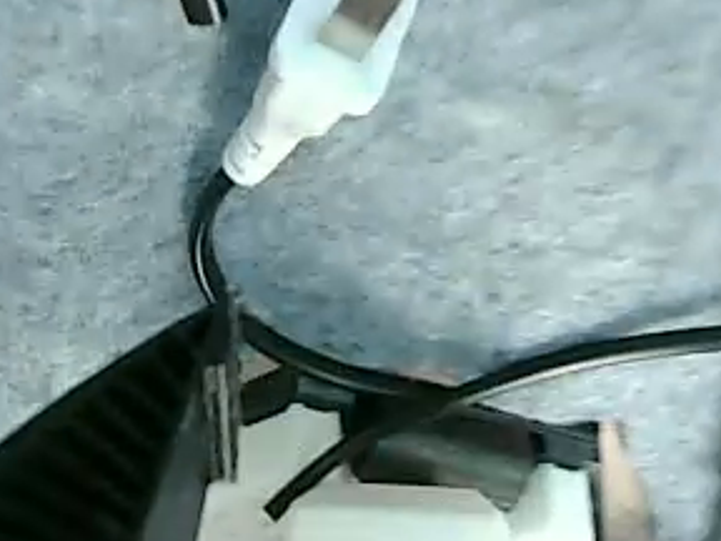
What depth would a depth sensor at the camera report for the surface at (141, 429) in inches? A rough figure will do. 4
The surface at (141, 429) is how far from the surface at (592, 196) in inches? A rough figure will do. 4
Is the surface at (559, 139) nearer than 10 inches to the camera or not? yep
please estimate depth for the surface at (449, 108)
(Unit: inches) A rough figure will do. 7
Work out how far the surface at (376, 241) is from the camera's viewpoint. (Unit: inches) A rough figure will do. 7
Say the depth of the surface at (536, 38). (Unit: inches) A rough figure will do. 7
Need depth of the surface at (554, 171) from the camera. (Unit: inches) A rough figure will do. 7
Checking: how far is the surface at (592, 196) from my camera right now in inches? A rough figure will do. 8
